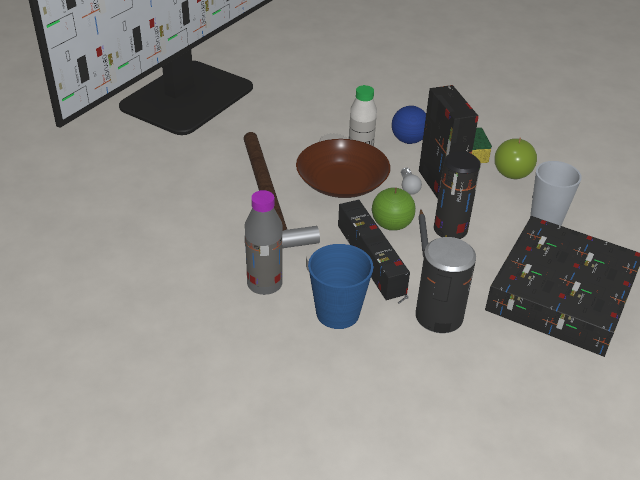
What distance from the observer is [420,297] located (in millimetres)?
1077

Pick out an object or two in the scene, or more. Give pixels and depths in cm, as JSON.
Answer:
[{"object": "cup", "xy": [339, 272], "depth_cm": 111.2}, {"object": "ball", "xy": [409, 124], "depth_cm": 138.8}]

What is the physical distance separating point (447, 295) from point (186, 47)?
0.721 meters

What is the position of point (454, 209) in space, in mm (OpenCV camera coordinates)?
(199, -45, 1196)

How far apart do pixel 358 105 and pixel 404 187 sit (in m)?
0.159

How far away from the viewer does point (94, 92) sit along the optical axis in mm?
1308

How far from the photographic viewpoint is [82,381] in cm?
101.6

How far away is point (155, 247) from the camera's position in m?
1.209

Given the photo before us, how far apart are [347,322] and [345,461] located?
0.684ft

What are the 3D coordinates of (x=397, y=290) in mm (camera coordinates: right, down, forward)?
(108, 71, 1133)

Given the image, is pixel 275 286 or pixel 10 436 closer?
pixel 10 436

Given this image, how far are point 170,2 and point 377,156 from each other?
1.447 ft

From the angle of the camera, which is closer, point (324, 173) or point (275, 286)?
point (275, 286)

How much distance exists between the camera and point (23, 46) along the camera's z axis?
1.666m

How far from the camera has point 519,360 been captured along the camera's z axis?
3.483ft

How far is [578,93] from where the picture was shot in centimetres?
158.4

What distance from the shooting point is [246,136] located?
1399 millimetres

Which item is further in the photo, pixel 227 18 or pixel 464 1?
pixel 464 1
